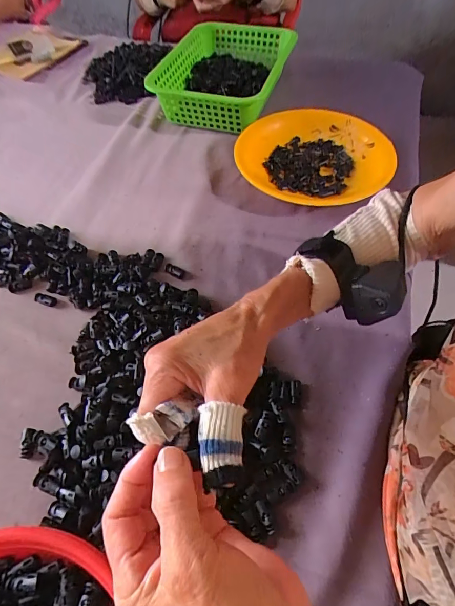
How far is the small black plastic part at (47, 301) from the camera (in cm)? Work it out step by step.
Opposite edges: (34, 296), (57, 303)
Physical size ≈ 3.1 cm
Size in pixels = √((57 - 34)² + (303 - 296)²) = 24 px
Focal length ≈ 350 px
Depth = focal length · physical size / size in pixels = 350 · 3.1 / 24 = 45.2 cm
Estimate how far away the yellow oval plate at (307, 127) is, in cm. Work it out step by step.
Opposite edges: (233, 159), (398, 159)
Physical size ≈ 26.4 cm
Size in pixels = 398 - 233 = 165 px
Depth = focal length · physical size / size in pixels = 350 · 26.4 / 165 = 56.0 cm
